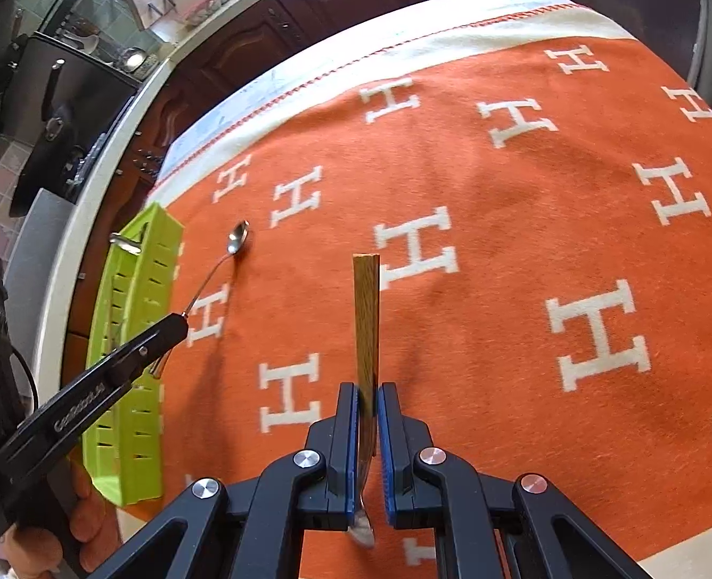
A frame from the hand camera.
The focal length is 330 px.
Q: What's the camera's distance to point column 497, row 328?
A: 14.8 cm.
Q: what depth is point column 100, row 425 at
A: 25.8 cm.
Q: Give an estimate of the distance between point column 445, row 384 and point column 527, row 182.
A: 12.4 cm.
Q: Between point column 129, row 267 and point column 100, row 425, how far is it?
A: 20.0 cm.
Q: Point column 635, row 383 — depth?
A: 10.4 cm.
Q: From this vantage point, how far off is point column 480, row 127?
A: 19.3 cm.
Q: How far does the camera sit from point column 129, row 267?
A: 34.9 cm.
Q: If you measured straight from point column 497, row 328 to point column 635, row 383 with a ruler, what would you get?
A: 7.7 cm.
